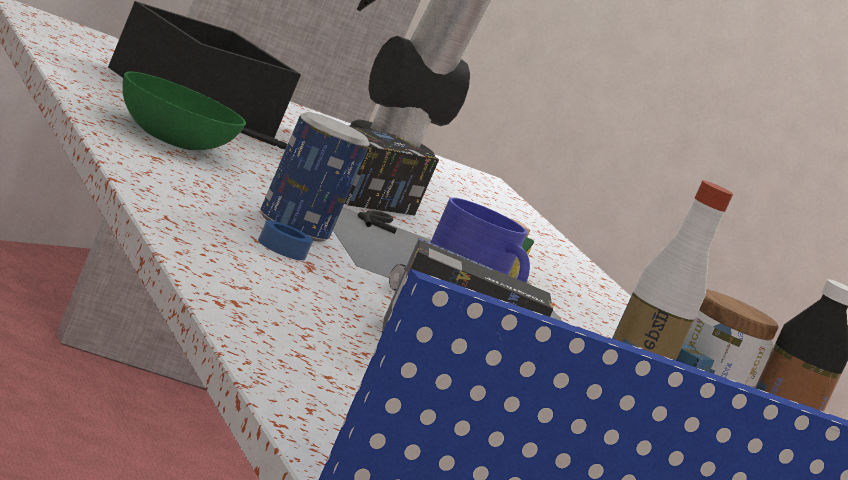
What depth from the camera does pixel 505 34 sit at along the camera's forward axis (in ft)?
20.747

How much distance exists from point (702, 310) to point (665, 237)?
3.663 m

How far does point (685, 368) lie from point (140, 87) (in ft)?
3.810

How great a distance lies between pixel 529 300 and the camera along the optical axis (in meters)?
2.311

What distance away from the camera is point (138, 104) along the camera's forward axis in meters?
2.721

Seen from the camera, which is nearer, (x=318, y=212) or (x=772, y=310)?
(x=318, y=212)

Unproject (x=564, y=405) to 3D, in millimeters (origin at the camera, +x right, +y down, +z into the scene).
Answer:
(93, 110, 1752)

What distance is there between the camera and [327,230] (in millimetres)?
2586

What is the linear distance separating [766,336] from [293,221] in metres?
0.478

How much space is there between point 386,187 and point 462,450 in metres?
1.155

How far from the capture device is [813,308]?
2436mm

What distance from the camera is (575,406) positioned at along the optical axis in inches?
69.06

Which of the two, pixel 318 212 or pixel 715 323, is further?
pixel 318 212

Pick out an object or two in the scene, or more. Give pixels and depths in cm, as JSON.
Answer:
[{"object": "bowl", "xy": [179, 113], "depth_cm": 270.4}]

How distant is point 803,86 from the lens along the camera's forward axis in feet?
19.388

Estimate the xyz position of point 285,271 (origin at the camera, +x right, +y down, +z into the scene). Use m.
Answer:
(-0.126, 0.029, 2.402)

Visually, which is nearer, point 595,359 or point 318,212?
point 595,359

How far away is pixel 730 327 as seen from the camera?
2.402 meters
